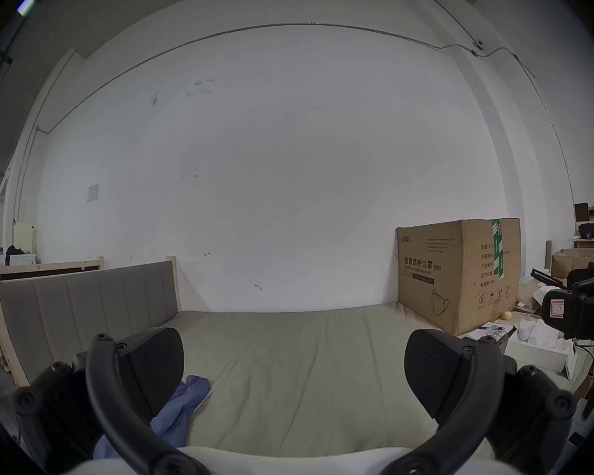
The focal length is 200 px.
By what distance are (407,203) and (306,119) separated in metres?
0.914

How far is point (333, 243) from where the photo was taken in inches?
48.38

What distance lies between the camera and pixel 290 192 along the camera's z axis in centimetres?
123.5

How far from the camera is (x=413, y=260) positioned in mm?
1021

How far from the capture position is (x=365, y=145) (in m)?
1.243

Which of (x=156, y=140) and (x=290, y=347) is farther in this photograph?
(x=156, y=140)

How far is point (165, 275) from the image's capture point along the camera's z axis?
1.073 meters

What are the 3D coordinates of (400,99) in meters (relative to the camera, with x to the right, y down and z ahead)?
(0.871, -1.150, 1.253)

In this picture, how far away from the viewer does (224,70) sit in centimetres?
125.5

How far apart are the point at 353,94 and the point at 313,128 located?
19.12 inches

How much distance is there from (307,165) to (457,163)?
1.296 meters

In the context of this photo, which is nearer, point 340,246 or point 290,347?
point 290,347

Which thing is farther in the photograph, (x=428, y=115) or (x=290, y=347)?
(x=428, y=115)

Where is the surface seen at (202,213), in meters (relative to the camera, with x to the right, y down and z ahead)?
(-0.631, -0.156, 1.228)

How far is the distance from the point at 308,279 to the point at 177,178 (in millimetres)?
1160

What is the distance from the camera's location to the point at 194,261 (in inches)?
48.07

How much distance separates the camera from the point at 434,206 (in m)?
1.231

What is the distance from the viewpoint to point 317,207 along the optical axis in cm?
123.4

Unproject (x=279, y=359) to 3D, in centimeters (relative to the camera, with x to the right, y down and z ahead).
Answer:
(-6.3, 45.6, 65.0)

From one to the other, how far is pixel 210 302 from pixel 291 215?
2.624ft

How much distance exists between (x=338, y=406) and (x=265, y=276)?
35.93 inches
